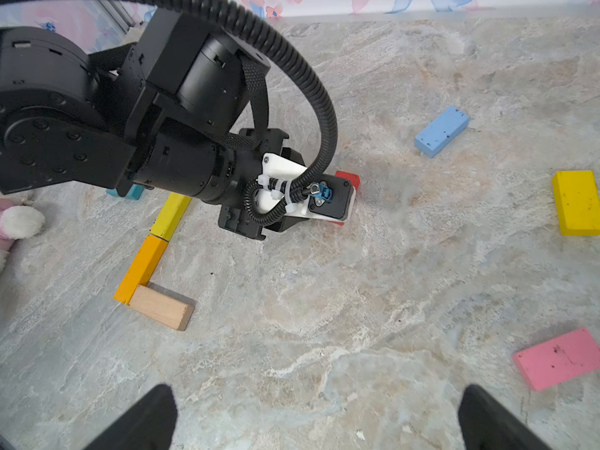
> If you slide a card upward over the picture from the bottom, which of the pink wooden block located at column 559, row 359 or the loose yellow block located at column 579, row 202 disappears sooner?
1: the pink wooden block
2: the loose yellow block
1: the pink wooden block
> If the pink wooden block located at column 559, row 359 swapped spots with whatever lies at the centre of the frame, would the centre item head right or left?
1: left
2: right
2: right
> After a vertical flip of this frame, where would the loose yellow block located at column 579, row 202 appear: right or left?
1: right
2: left
1: right
